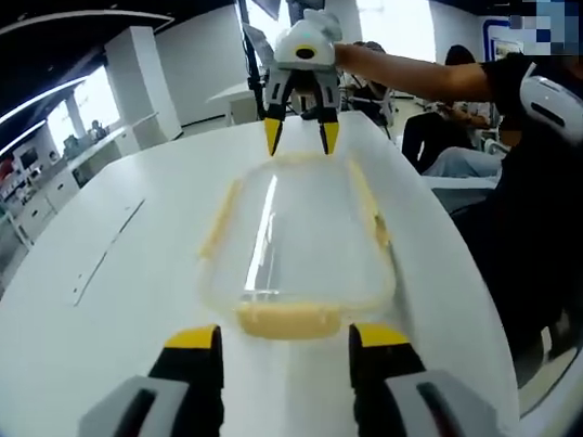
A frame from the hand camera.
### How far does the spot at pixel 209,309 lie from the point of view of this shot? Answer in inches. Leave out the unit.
8.6

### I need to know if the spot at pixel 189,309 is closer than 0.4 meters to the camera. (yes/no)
yes

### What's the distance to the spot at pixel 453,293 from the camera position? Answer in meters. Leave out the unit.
0.183

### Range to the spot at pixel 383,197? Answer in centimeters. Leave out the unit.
32.0

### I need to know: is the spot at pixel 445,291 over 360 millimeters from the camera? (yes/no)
no

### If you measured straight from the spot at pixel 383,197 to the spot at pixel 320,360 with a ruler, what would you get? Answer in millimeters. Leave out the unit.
242

